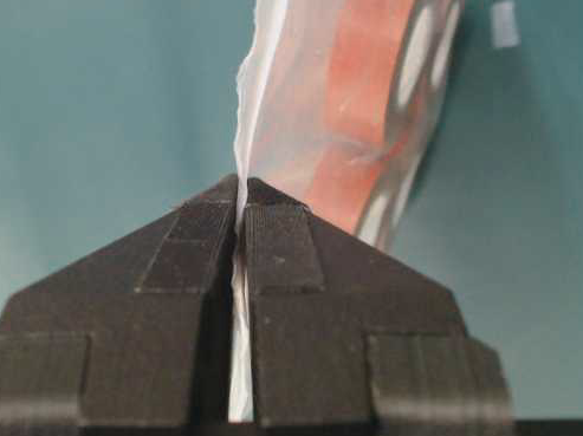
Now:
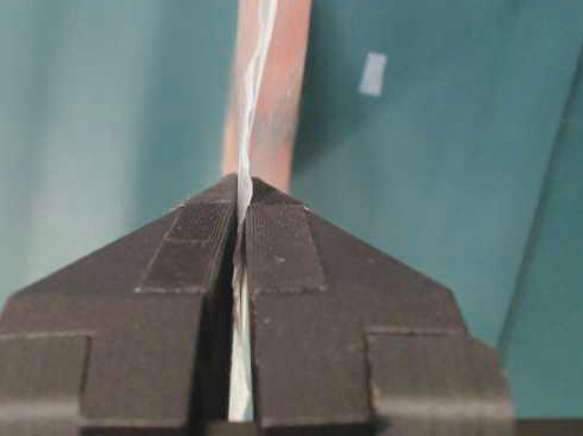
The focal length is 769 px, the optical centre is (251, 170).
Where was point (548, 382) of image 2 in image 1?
out of view
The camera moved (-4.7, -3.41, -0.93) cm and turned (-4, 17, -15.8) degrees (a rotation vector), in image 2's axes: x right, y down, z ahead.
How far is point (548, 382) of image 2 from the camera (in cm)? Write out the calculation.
In image 1: out of view, so can't triangulate
Depth ≈ 30.5 cm
